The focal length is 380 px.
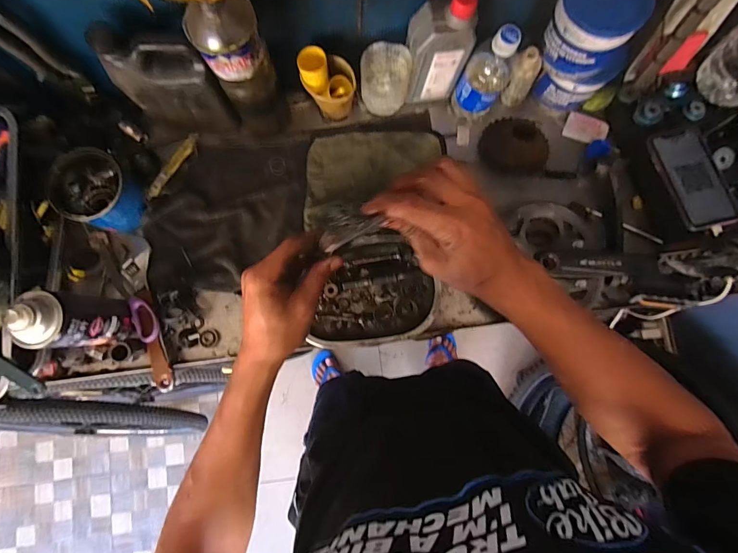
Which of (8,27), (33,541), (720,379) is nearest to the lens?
(8,27)

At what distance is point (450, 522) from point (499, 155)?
0.522 metres

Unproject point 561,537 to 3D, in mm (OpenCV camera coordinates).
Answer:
(101, 138, 212)

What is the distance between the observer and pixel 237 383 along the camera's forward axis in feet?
1.172

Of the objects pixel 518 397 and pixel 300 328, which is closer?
pixel 300 328

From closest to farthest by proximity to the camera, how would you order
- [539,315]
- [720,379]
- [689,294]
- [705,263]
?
1. [539,315]
2. [705,263]
3. [689,294]
4. [720,379]

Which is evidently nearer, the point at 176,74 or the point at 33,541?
the point at 176,74

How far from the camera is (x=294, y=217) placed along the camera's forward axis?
599mm

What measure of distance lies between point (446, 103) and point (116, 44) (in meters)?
0.468

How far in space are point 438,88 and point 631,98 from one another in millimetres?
289

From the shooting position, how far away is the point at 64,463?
1.342 m

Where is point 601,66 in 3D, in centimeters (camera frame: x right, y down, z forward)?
(31.8, -29.0, 53.7)

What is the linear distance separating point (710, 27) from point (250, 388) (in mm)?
758

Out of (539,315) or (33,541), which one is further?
(33,541)

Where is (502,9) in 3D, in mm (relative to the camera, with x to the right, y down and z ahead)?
(182, -368, 530)

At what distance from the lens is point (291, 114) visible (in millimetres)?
633

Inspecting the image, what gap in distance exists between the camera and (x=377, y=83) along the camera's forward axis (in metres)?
0.609

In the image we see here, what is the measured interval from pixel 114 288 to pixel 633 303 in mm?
778

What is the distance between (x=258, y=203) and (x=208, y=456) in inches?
14.99

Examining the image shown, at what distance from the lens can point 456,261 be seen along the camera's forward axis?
320 mm

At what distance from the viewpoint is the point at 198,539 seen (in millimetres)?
339

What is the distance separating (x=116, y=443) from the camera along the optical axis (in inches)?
53.21

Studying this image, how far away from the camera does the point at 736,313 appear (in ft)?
3.126
